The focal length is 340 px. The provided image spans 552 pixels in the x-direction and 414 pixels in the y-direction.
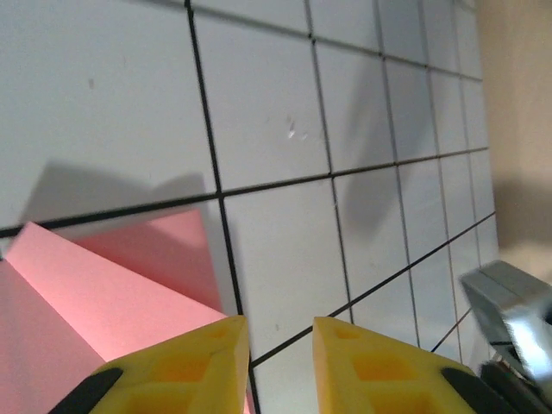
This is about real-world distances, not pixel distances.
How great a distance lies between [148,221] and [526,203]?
23.94 inches

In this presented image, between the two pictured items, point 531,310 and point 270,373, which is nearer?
point 531,310

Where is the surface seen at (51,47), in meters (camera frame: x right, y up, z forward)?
(-0.089, 0.065, 0.135)

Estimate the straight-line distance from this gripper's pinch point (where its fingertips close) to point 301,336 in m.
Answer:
0.142

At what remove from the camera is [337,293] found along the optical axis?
0.829 ft

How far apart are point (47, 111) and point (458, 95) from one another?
46.2cm

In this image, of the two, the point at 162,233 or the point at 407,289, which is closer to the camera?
the point at 162,233

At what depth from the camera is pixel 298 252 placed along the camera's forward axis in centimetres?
22.6

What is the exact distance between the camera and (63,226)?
13.6cm

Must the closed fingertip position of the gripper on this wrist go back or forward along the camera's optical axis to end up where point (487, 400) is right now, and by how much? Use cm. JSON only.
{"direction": "back", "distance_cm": 3.9}

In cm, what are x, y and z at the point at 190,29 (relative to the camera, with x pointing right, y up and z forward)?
(-4.4, 9.5, 17.9)

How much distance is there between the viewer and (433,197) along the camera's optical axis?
37.4 cm

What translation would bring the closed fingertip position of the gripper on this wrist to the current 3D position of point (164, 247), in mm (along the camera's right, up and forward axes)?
(-54, 15, 70)

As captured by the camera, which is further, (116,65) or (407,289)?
(407,289)

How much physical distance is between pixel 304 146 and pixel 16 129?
0.160m

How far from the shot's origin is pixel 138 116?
0.158 meters

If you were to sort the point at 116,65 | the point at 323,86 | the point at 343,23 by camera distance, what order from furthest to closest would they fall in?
the point at 343,23 > the point at 323,86 > the point at 116,65

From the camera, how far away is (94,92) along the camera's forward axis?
145 mm

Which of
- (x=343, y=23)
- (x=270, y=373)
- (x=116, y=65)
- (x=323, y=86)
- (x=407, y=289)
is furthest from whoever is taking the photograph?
(x=407, y=289)

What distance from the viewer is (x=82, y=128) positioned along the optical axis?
5.57 inches

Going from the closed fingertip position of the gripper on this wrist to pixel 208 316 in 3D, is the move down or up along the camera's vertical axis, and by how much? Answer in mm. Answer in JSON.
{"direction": "down", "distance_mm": 22}

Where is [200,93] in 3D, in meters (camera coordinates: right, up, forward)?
(-0.039, 0.061, 0.180)

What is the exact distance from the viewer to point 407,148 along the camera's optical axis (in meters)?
0.337

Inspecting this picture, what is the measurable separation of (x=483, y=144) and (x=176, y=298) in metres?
0.508

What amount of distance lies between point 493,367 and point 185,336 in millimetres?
190

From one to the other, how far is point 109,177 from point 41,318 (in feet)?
0.202

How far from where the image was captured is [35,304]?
0.128 metres
